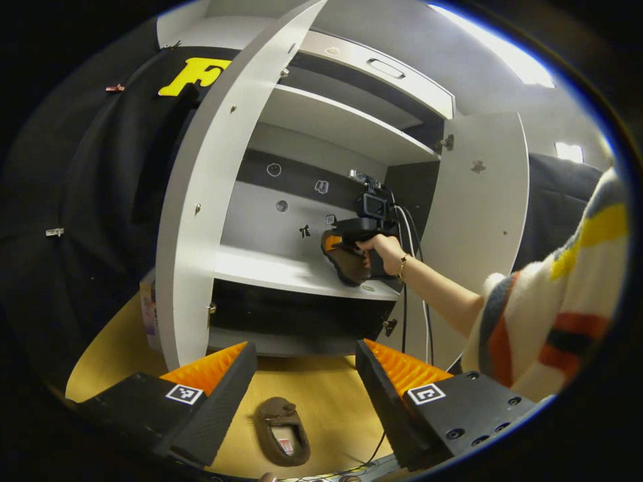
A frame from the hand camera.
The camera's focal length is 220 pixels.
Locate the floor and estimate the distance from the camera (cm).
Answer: (321, 388), 45.1 cm
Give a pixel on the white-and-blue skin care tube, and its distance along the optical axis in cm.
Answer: Can't see any white-and-blue skin care tube.
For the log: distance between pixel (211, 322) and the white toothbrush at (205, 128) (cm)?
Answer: Can't see any white toothbrush.
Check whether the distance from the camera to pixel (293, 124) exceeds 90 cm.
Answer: No.
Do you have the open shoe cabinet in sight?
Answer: Yes.
